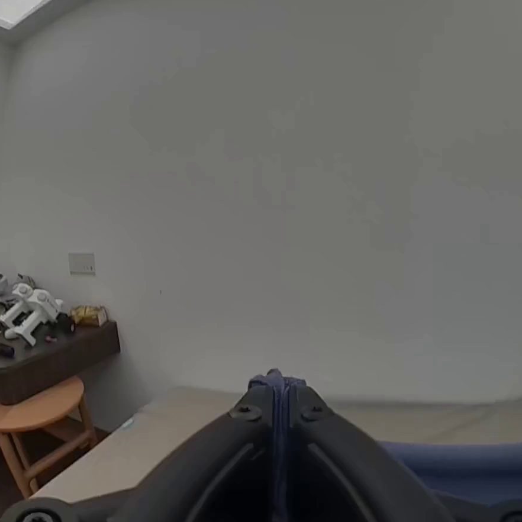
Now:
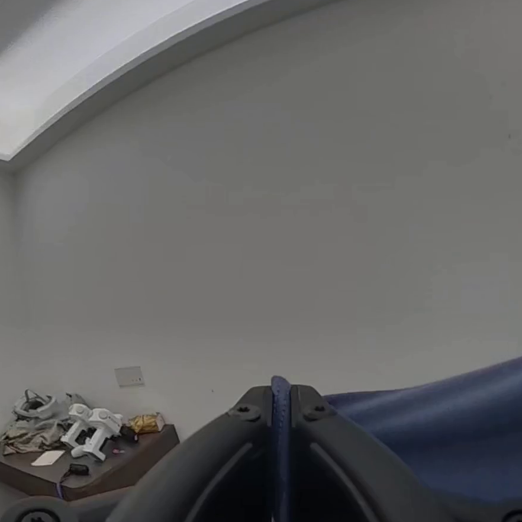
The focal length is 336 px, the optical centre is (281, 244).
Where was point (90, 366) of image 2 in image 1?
[47, 248]
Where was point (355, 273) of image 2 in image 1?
[340, 193]
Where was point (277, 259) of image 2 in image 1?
[258, 160]
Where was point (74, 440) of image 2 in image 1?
[11, 321]
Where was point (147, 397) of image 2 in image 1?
[96, 289]
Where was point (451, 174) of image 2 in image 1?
[469, 114]
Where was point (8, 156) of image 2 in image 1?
[10, 24]
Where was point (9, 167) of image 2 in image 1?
[10, 37]
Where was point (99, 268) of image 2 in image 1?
[74, 145]
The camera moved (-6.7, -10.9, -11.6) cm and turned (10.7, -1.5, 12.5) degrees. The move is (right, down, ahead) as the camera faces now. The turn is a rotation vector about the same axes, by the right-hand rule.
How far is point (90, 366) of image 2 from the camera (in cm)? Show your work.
Match in image 1: (47, 248)
Lens distortion: too large to triangulate
Estimated depth ≈ 149.4 cm
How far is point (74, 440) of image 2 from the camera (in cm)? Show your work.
Match in image 1: (11, 321)
Lens distortion: too large to triangulate
Estimated depth ≈ 108.8 cm
